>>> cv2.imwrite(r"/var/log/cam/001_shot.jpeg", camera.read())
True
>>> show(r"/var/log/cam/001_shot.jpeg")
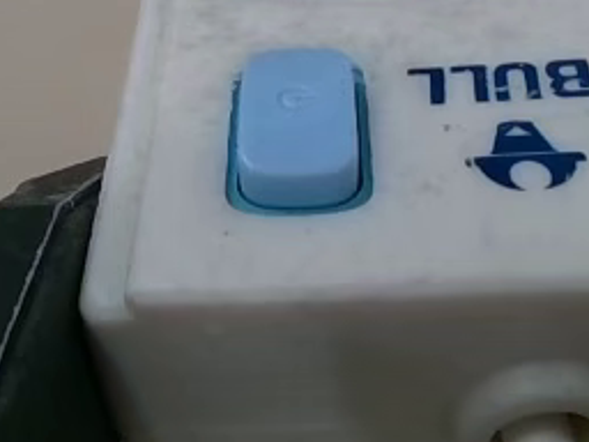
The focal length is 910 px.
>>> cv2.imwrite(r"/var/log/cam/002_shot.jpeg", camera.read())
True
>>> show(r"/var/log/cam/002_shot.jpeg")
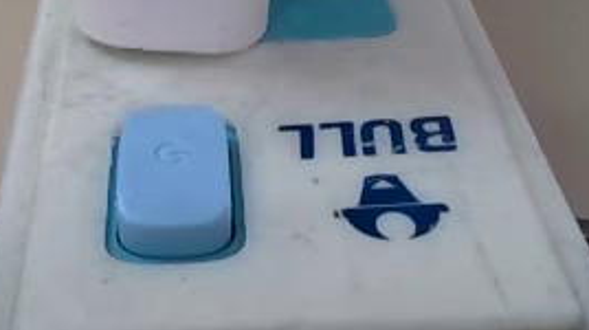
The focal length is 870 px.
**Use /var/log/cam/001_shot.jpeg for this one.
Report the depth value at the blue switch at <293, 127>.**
Looking through the camera, the blue switch at <293, 127> is about 3.0 inches away.

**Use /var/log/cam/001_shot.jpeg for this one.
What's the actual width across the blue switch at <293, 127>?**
The real width of the blue switch at <293, 127> is roughly 0.5 inches.

